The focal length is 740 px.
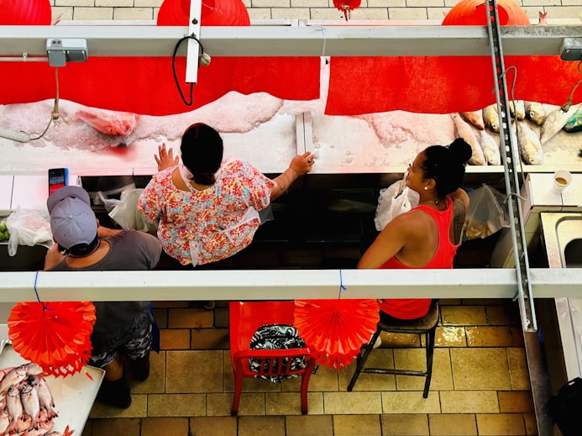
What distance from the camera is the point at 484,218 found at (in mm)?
4550

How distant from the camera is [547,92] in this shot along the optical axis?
3897mm

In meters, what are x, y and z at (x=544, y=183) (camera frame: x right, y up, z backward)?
(1.50, 0.21, -4.40)

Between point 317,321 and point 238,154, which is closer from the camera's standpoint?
point 317,321

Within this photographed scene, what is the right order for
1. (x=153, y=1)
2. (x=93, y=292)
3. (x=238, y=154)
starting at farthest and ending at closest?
(x=153, y=1)
(x=238, y=154)
(x=93, y=292)

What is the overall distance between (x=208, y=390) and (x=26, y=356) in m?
1.92

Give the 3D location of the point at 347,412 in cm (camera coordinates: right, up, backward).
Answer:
(35, -123, -472)

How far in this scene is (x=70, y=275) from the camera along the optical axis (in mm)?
2469

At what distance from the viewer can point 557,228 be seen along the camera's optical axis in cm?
439

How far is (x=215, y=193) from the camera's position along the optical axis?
3641mm

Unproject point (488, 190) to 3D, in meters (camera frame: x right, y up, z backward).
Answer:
(1.19, 0.17, -4.49)

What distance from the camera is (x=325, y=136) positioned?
4.50 metres

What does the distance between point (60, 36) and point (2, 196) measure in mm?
1664

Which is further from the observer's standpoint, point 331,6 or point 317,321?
point 331,6

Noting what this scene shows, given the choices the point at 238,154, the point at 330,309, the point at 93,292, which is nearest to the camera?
the point at 93,292

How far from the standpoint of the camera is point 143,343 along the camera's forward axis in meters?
4.20

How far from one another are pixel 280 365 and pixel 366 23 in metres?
2.14

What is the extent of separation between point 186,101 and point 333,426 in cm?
228

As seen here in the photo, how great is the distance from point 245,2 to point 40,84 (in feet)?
9.14

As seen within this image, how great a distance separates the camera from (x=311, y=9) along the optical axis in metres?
6.15

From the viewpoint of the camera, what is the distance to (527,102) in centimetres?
462

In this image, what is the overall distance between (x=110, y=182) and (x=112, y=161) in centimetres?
13

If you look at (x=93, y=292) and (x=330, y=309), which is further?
(x=330, y=309)
